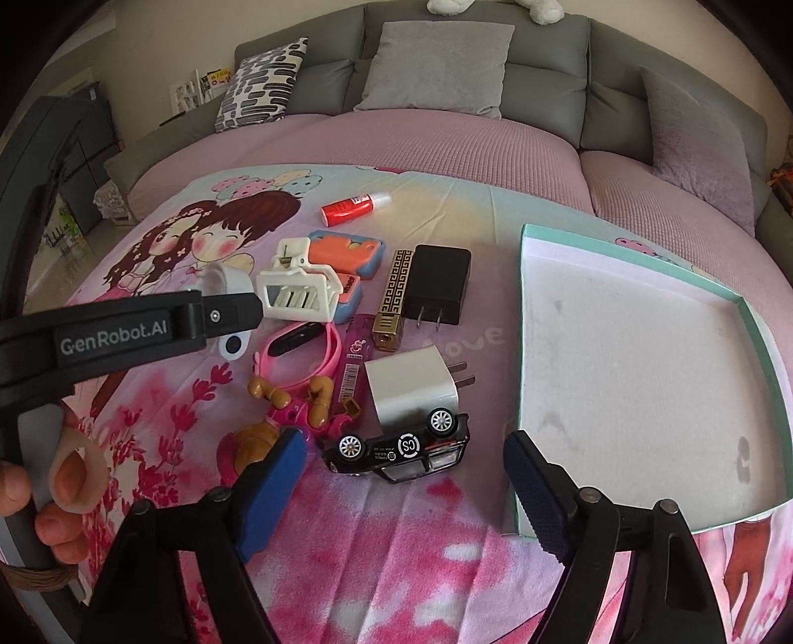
Using the usual image convention with the origin at the top-left corner, which has a smaller row index: the black charger or the black toy car? The black charger.
If the camera focused exactly on the black toy car, would the black charger be blurred because it lies in front of the focus or behind the focus? Behind the focus.
If y coordinates were measured upward from the bottom edge of the photo, which of the black toy car or the black charger would have the smaller y? The black toy car.
A time-of-flight sensor at the camera times light round trips. Which gives the longer round trip: the black toy car or the red glue bottle at column 337, row 213? The red glue bottle.
